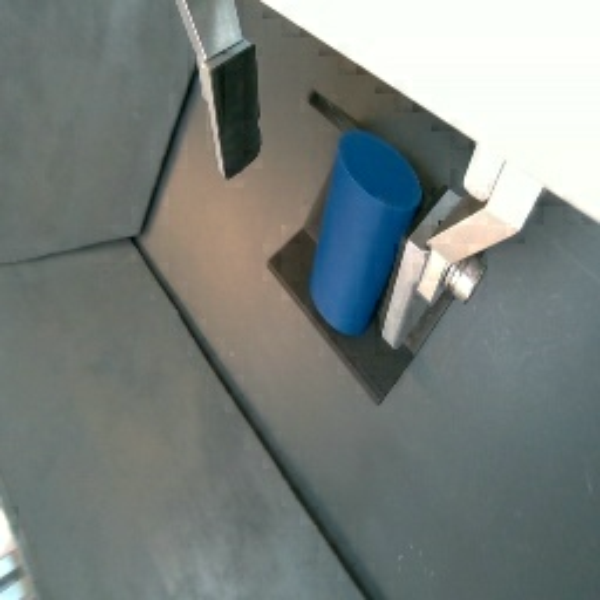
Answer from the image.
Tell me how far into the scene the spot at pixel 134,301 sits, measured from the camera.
The camera is 0.404 m from the spot at pixel 134,301.
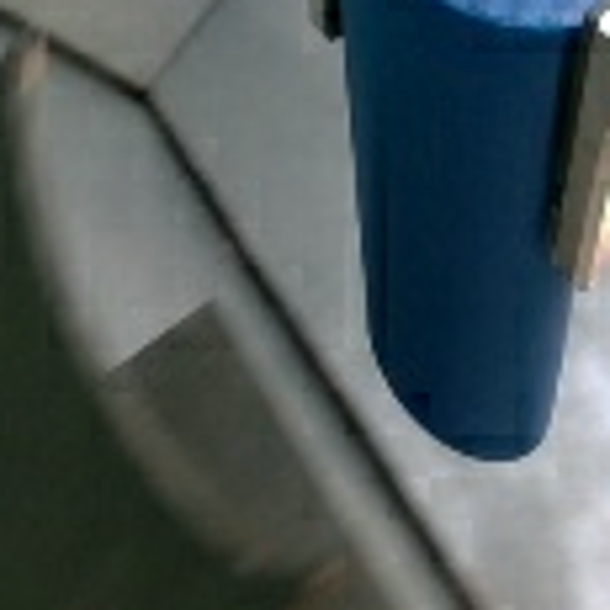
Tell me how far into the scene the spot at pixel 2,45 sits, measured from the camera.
The camera is 0.413 m from the spot at pixel 2,45.
